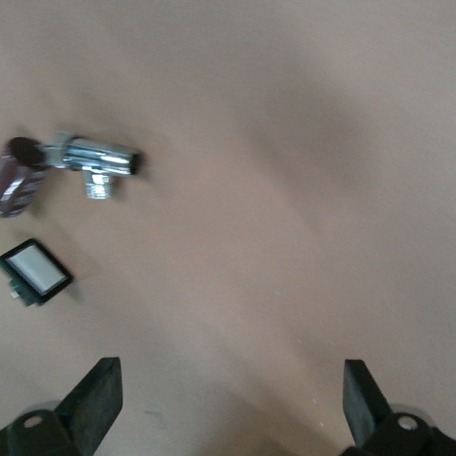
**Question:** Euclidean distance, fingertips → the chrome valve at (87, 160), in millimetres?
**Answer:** 167 millimetres

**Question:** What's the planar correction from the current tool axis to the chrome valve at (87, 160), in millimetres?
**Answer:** left 98 millimetres, up 104 millimetres

